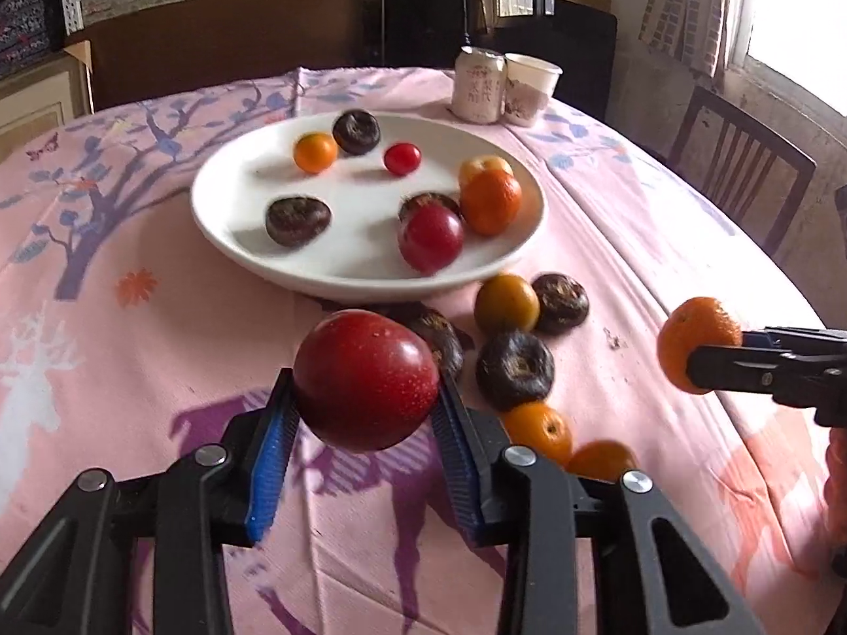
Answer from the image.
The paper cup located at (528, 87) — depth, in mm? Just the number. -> 423
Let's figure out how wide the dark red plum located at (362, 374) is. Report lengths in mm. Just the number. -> 40
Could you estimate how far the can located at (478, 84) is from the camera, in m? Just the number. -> 0.426
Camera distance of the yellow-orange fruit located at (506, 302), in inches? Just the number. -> 7.9
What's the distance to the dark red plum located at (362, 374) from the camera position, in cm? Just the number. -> 9.7
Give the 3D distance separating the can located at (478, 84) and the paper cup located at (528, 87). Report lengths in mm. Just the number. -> 65
